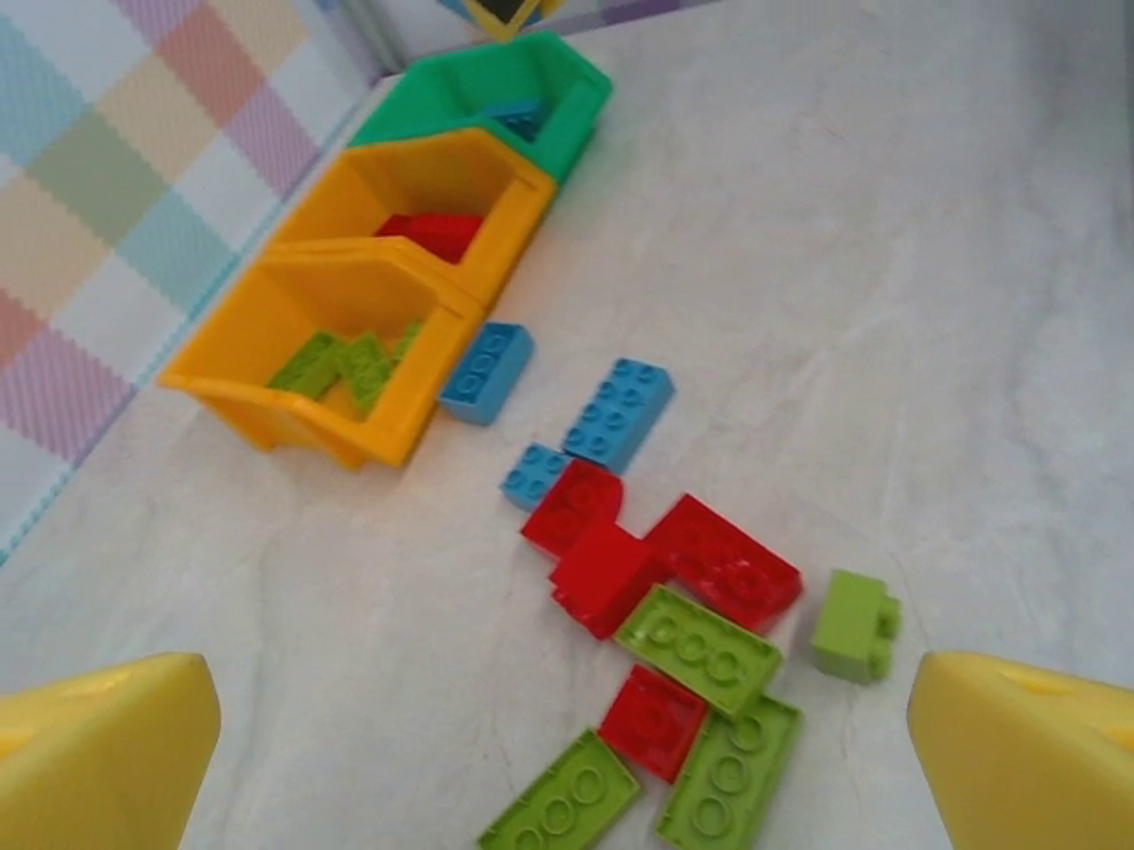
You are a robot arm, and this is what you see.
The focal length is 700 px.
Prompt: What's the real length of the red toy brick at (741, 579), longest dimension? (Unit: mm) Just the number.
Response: 64

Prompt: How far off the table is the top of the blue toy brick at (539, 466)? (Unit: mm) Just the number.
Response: 23

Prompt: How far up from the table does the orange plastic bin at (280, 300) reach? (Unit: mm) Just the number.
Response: 79

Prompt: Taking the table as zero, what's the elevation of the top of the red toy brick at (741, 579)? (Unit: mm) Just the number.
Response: 22

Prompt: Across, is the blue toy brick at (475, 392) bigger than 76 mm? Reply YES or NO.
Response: NO

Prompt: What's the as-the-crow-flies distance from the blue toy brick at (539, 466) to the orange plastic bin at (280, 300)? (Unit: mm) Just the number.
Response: 263

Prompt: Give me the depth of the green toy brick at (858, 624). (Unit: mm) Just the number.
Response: 248

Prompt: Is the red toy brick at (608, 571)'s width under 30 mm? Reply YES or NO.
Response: NO

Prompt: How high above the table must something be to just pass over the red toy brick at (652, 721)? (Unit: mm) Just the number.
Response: 24

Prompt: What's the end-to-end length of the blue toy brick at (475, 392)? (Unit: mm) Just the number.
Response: 68

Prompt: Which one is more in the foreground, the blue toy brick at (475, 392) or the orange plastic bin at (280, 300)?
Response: blue toy brick

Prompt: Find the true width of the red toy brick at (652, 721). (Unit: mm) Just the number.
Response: 34

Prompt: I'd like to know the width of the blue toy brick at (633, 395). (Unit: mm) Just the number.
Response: 34

